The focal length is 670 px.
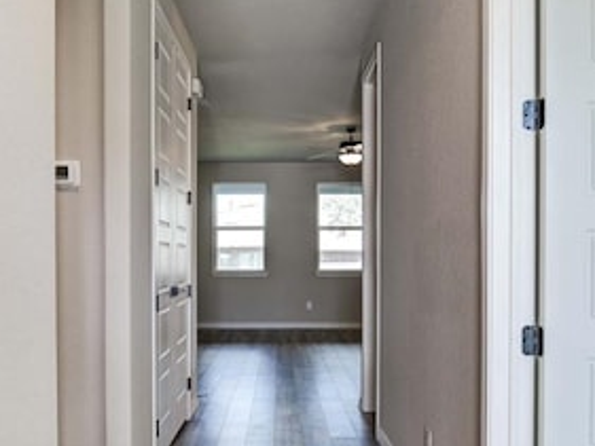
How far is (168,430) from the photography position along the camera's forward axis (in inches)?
145

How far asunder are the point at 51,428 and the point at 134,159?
1.40 m

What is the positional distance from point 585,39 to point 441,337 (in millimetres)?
1119

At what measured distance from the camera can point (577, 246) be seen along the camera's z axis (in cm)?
190

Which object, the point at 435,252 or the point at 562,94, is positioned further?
the point at 435,252

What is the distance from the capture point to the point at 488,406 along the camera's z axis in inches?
75.0

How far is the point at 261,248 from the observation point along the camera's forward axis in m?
10.2

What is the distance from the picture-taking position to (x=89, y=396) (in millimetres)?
2816

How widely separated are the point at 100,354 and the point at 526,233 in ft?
5.96

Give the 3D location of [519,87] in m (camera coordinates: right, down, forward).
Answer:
(0.62, -0.38, 1.94)

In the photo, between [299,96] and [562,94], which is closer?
[562,94]

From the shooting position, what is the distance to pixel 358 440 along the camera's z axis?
407 centimetres

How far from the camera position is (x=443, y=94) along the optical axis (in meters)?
2.50

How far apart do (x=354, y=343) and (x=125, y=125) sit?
655cm

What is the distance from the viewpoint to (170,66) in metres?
3.79

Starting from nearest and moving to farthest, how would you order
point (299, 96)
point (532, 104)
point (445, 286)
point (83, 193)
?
point (532, 104), point (445, 286), point (83, 193), point (299, 96)

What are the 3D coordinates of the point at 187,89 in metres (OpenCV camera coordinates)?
(-0.72, -0.86, 4.42)

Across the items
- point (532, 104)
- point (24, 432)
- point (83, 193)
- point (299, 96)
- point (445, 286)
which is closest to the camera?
point (24, 432)

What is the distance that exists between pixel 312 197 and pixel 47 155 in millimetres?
8423

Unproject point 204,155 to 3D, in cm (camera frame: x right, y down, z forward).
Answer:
(-135, -96, 966)

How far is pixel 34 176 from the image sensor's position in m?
1.75

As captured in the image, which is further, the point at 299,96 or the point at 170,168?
the point at 299,96

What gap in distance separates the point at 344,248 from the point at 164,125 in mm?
6876
